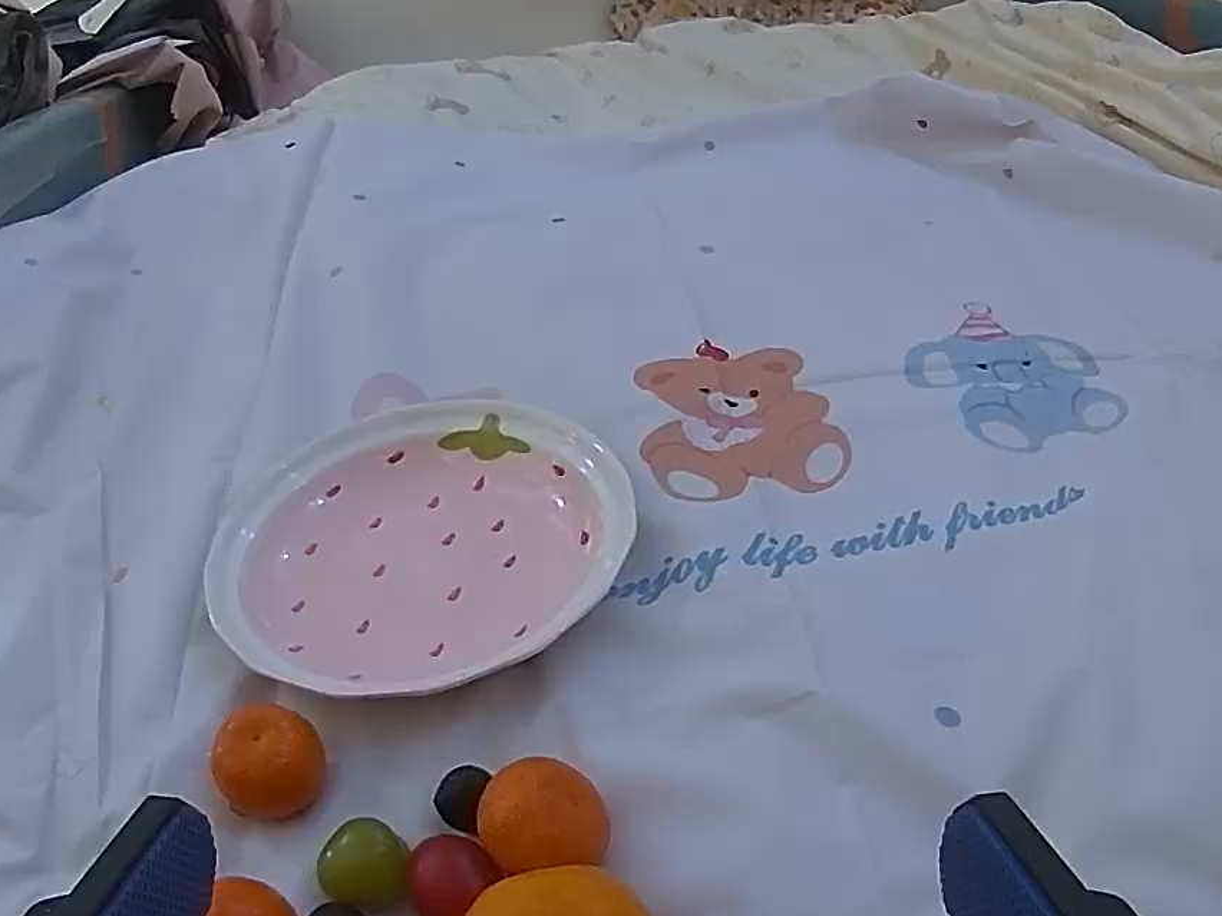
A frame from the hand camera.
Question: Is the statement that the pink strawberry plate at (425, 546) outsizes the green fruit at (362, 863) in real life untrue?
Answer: No

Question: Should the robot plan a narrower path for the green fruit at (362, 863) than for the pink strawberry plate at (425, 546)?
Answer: Yes

